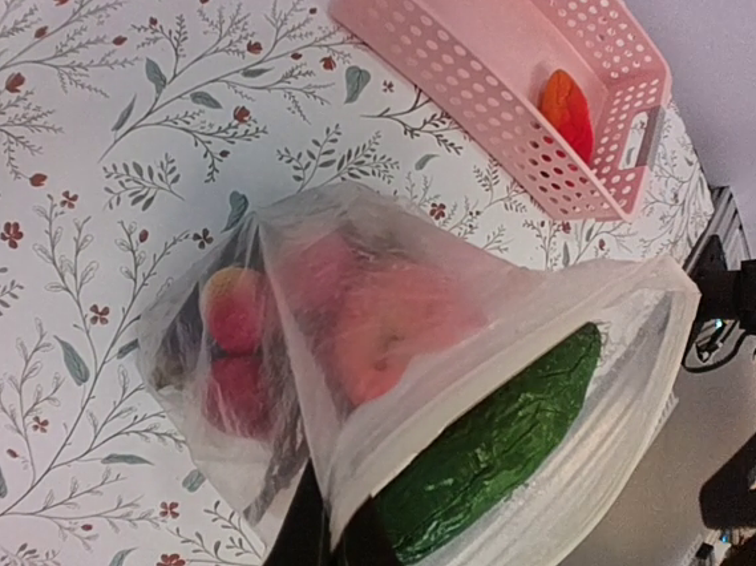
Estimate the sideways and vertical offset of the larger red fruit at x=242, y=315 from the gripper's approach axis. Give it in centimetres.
Left by 3.9 cm and down by 2.4 cm.

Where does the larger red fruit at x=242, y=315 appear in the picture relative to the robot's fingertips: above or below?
Above.

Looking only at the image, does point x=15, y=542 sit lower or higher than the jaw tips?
Lower.

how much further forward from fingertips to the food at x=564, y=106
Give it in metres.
0.298 m.

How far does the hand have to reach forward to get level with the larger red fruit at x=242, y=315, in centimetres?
9.8 cm.

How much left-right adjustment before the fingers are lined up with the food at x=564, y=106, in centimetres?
Right by 19.9 cm.

